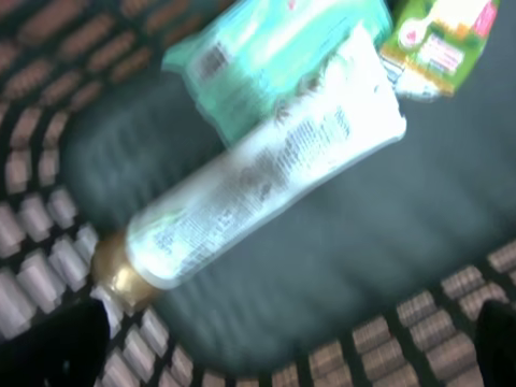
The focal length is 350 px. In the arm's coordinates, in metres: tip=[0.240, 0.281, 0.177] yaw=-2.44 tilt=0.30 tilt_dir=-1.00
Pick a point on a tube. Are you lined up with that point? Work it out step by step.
Tube: pixel (253, 183)
Where the gripper would land: (276, 214)
Gap right in the picture ≈ -0.014 m
Gap up in the picture ≈ 0.022 m
Picture right, in the arm's axes = (cos(yaw), sin(yaw)) = (cos(-2.44), sin(-2.44)) = (-0.764, -0.645)
Picture up, in the arm's axes = (-sin(yaw), cos(yaw)) = (0.645, -0.764)
Move = gap right × picture right + gap up × picture up = -0.014 × (-0.764, -0.645) + 0.022 × (0.645, -0.764) = (0.025, -0.008) m
New position = tip + move = (0.240, 0.281) + (0.025, -0.008) = (0.265, 0.273) m
Length of the move = √(0.025² + (-0.008)²) = 0.026 m
Lined up (within 0.02 m)? 0.026 ≥ 0.02, so no
